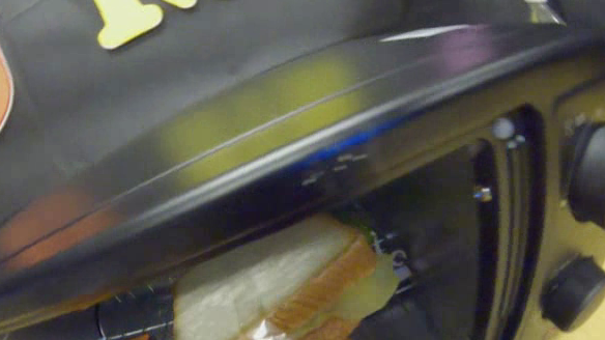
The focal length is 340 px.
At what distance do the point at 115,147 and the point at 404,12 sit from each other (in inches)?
22.65

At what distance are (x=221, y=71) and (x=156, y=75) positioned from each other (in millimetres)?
103

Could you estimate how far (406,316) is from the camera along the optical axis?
0.625 feet

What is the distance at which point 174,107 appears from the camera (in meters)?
0.498

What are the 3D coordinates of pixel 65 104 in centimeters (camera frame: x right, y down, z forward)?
(-38.4, -14.4, 46.1)

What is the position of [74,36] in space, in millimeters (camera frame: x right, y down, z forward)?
(-370, -286, 448)

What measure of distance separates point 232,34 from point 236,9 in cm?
5.4

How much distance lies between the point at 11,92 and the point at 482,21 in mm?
938

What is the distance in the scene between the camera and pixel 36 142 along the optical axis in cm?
45.7

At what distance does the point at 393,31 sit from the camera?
54.6 cm

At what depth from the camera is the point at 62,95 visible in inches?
18.00

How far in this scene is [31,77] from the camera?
17.25 inches

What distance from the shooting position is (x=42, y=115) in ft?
1.486

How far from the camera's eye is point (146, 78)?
1.589 ft

